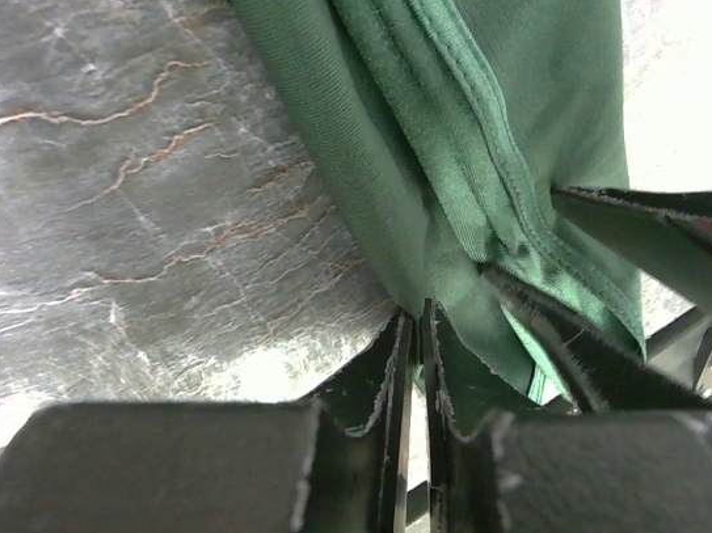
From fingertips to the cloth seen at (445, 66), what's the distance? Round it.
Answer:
The fingertips are 7 centimetres from the cloth seen at (445, 66).
